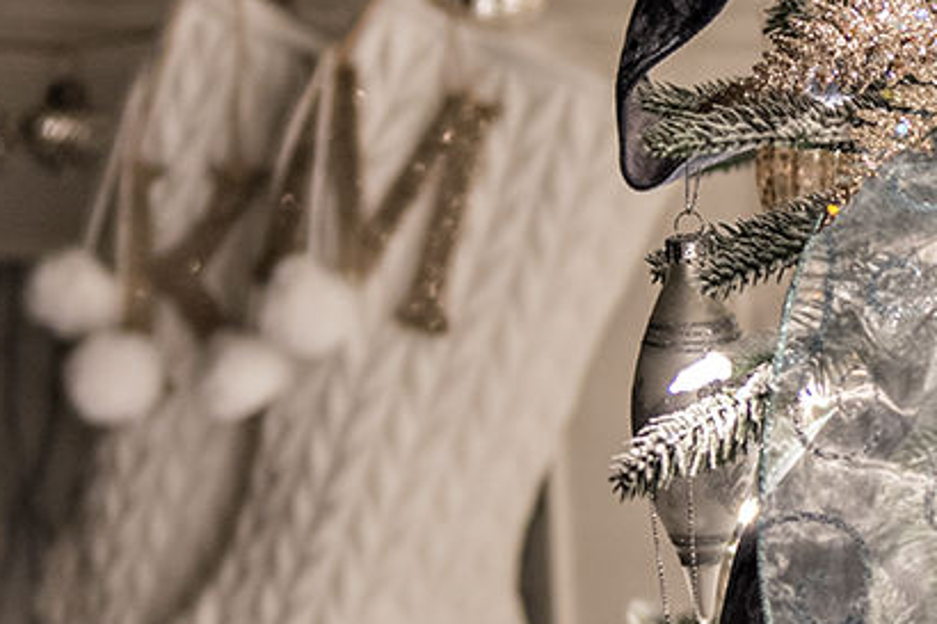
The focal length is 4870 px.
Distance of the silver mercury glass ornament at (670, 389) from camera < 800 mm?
Nope
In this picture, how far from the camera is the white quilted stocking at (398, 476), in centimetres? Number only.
238.1
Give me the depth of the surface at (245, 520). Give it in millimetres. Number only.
2410
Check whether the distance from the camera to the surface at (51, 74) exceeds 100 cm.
Yep
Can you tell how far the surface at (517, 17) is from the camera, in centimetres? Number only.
234.7
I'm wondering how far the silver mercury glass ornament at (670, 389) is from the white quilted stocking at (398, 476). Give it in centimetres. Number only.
97.5
